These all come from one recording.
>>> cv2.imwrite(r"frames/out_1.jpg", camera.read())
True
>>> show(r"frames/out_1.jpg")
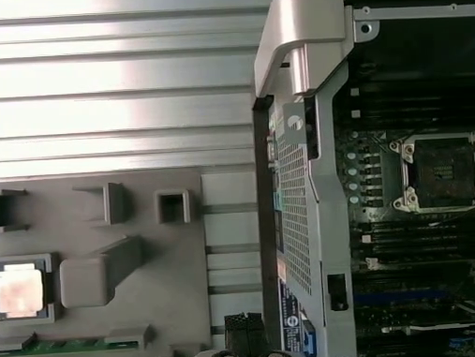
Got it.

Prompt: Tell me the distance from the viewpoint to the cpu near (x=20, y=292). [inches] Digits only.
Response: 13.1

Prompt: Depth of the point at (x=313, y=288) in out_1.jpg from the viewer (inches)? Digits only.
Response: 8.8

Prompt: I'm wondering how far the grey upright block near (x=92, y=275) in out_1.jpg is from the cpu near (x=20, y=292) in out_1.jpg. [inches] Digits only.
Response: 6.7

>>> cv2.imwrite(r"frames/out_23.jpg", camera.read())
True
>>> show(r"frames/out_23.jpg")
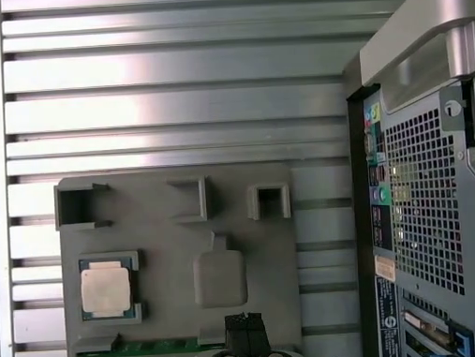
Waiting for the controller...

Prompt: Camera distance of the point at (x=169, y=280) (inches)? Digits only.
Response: 13.4

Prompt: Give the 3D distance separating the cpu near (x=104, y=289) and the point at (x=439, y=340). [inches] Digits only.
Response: 10.4

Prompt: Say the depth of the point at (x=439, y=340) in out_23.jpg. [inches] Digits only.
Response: 9.8

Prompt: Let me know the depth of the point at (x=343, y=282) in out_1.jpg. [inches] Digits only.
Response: 7.9

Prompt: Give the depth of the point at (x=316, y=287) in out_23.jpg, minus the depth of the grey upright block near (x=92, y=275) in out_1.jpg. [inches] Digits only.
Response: 5.3

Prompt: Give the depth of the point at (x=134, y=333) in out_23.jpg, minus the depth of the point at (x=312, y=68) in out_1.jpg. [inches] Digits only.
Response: 5.0

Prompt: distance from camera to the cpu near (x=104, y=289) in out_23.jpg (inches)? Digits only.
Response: 12.7

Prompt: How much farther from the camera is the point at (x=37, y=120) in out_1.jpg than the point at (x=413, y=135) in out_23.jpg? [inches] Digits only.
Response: 4.0

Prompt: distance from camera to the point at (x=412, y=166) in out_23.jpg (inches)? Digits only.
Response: 10.6

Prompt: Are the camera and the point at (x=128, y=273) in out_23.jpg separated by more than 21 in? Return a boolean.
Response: false

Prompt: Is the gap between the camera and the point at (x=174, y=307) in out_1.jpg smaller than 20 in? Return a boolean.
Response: true

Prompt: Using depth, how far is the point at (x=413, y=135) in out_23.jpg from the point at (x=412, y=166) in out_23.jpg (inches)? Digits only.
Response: 0.9

